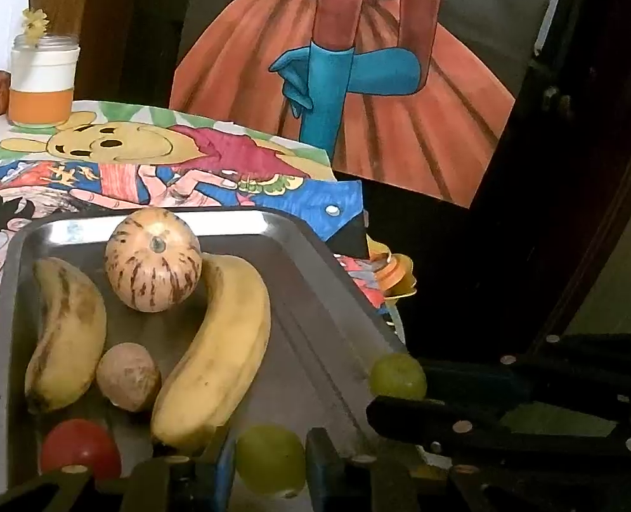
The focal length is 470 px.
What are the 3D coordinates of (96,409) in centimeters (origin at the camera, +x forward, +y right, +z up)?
(17.7, -9.3, -6.4)

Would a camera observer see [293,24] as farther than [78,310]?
Yes

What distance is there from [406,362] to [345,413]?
4.1 cm

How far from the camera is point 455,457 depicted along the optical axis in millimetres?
147

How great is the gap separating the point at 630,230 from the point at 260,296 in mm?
677

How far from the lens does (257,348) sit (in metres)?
0.20

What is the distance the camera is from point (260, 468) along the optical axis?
0.14m

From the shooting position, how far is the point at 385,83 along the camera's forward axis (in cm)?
77.2

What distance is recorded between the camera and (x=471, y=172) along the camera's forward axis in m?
0.86

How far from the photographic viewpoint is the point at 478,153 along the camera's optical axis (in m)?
0.84

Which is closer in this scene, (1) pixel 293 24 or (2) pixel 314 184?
(2) pixel 314 184

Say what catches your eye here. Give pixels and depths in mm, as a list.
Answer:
- striped round melon (153, 258): 219 mm
- jar (44, 83): 433 mm
- metal tray (316, 299): 288 mm
- green round fruit (270, 457): 140 mm
- small brown fruit (129, 375): 175 mm

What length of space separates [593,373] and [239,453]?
14.0 centimetres

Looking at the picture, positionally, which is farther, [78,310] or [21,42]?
[21,42]

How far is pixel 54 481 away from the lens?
74 mm

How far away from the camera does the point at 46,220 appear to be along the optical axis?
0.894ft

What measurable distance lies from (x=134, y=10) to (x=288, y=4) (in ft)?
0.84

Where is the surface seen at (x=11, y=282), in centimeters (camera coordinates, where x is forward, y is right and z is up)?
(21.4, -16.2, -0.9)
